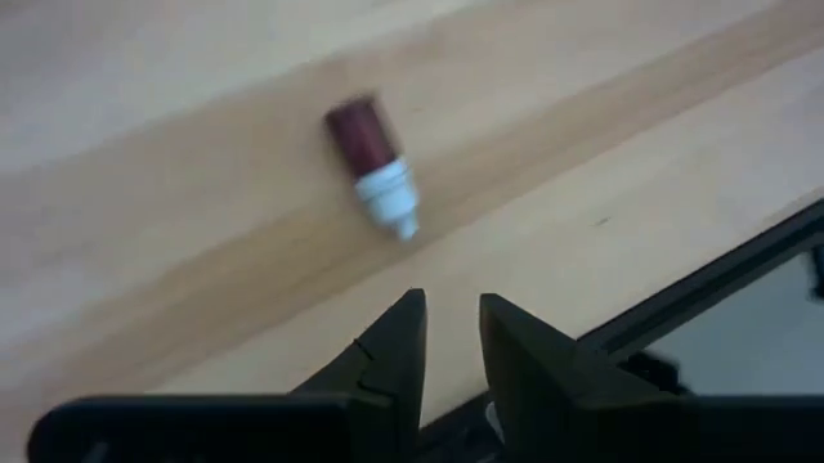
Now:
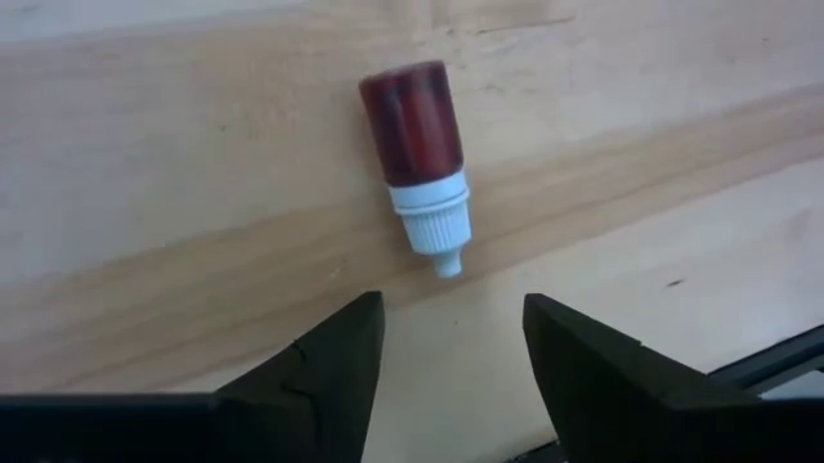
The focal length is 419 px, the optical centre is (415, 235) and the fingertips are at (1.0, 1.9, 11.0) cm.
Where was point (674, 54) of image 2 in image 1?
[542, 53]
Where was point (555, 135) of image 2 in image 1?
[471, 126]
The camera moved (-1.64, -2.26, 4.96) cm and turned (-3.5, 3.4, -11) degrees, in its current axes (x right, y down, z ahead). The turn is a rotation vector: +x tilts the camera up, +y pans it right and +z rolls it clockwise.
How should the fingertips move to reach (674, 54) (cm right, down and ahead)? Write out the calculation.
In image 1: (542, 53)
Lens distortion: small
Corrected for the turn = (542, 53) rotated by (3.5, -3.4, 11) degrees = (553, 51)
Parallax in x = 553 - 674 = -121 px
Pixels from centre = 553 - 415 = 138 px
Depth = (focal length * move right - pixels from centre * move ahead) / parallax = (419 * (-1.64) - 138 * 4.96) / (-121) = (-687.16 - 684.48) / (-121) = -1371.64 / (-121) = 11.3 cm
Right of the camera ~ 7.1 cm
Down from the camera ~ -5.0 cm
Offset = (right, down, depth) - fingertips = (7.1, -5.0, 11.3) - (1.0, 1.9, 11.0) = (6.1, -6.9, 0.3) cm
Is that point where the fingertips would close? no
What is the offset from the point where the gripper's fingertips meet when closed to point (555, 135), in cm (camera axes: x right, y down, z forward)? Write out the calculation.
In image 1: (471, 126)
Lens distortion: small
Corrected for the turn = (471, 126) rotated by (3.5, -3.4, 11) degrees = (469, 110)
Parallax in x = 469 - 555 = -86 px
Pixels from centre = 469 - 415 = 54 px
Depth = (focal length * move right - pixels from centre * move ahead) / parallax = (419 * (-1.64) - 54 * 4.96) / (-86) = (-687.16 - 267.84) / (-86) = -955 / (-86) = 11.1 cm
Right of the camera = (x - centre x) * depth / focal length = (555 - 415) * 11.1 / 419 = 3.7 cm
Down from the camera = (y - centre y) * depth / focal length = (135 - 235) * 11.1 / 419 = -2.6 cm
Offset = (right, down, depth) - fingertips = (3.7, -2.6, 11.1) - (1.0, 1.9, 11.0) = (2.7, -4.5, 0.1) cm
Is that point where the fingertips would close? no
